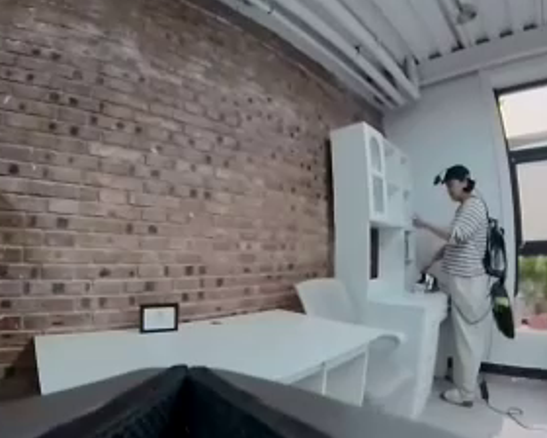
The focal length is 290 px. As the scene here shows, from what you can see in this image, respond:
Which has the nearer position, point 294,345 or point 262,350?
point 262,350

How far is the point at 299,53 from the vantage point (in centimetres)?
209.2

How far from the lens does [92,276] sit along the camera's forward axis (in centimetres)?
92.0

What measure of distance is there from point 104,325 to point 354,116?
100.69 inches

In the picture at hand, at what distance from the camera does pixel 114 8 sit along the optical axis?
102.2 centimetres

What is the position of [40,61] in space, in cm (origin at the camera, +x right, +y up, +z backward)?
(-82.3, 60.4, -78.8)

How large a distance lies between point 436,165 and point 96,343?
3.126 meters

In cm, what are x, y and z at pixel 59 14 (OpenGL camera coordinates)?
(-80.1, 84.7, -83.6)

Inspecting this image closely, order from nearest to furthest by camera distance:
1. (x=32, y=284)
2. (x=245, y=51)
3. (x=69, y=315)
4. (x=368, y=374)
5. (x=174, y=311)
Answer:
(x=32, y=284), (x=69, y=315), (x=174, y=311), (x=368, y=374), (x=245, y=51)

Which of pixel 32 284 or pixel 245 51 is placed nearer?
pixel 32 284

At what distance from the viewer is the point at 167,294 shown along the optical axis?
1.151 metres

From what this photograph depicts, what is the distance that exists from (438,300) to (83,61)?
7.923 feet

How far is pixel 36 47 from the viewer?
0.774 meters

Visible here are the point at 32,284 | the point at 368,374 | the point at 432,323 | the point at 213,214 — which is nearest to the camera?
the point at 32,284

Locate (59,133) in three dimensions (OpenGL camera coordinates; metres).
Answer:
(-0.745, 0.315, -0.847)

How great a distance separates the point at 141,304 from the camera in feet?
3.479

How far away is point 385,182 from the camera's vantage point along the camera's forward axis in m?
2.127

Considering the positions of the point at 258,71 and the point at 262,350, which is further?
the point at 258,71

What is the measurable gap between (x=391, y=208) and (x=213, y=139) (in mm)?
1513

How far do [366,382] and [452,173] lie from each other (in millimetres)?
1634

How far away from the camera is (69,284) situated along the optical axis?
2.794ft

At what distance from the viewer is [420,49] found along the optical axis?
2679 millimetres

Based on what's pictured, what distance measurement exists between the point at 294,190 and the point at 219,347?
1.132 meters
